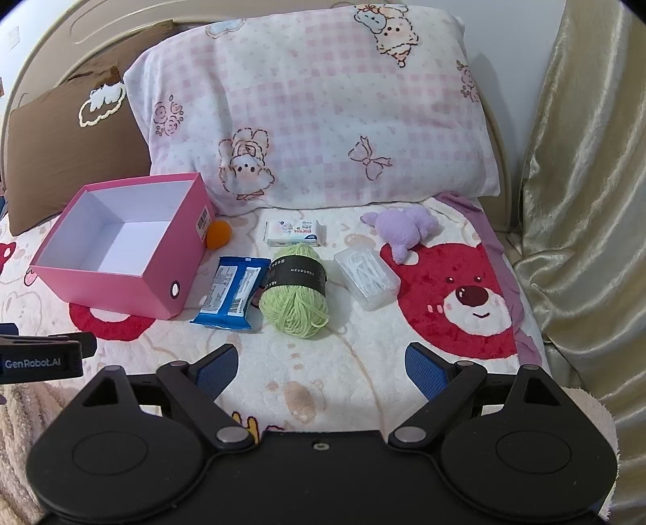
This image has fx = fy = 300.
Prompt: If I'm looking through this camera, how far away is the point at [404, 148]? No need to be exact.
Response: The camera is separated from the point at [404, 148] by 46 cm.

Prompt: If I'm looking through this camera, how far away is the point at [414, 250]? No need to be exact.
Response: The camera is separated from the point at [414, 250] by 46 cm.

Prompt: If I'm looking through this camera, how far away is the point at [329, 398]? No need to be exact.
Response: The camera is separated from the point at [329, 398] by 33 cm.

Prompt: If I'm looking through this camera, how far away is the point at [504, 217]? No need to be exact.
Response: The camera is separated from the point at [504, 217] by 80 cm.

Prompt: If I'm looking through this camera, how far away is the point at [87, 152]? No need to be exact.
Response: The camera is separated from the point at [87, 152] by 48 cm.

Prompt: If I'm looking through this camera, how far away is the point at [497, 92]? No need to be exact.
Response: The camera is separated from the point at [497, 92] by 56 cm.

